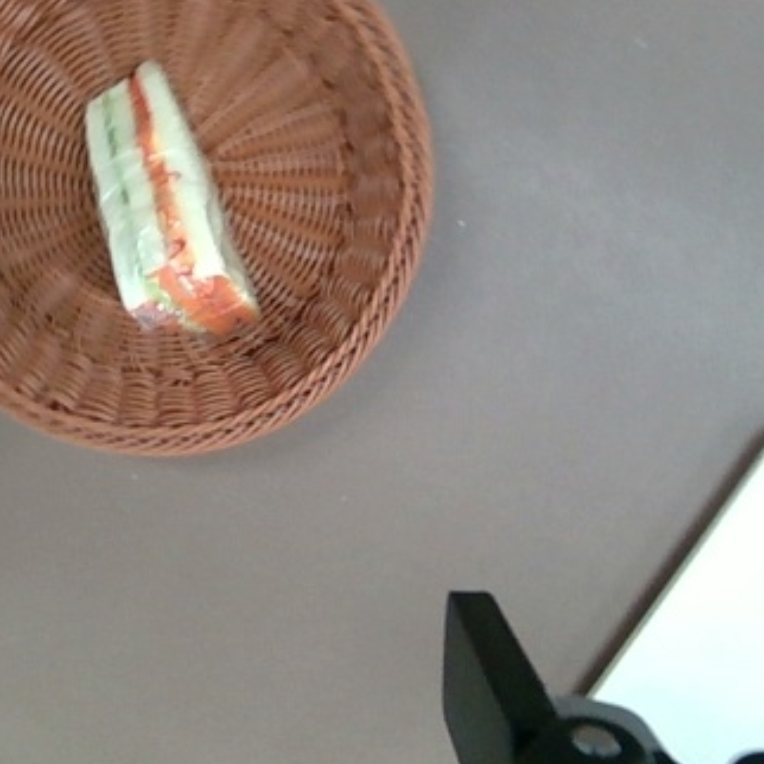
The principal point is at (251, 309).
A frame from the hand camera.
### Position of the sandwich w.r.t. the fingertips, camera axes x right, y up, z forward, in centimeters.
-2.6, 10.2, 26.9

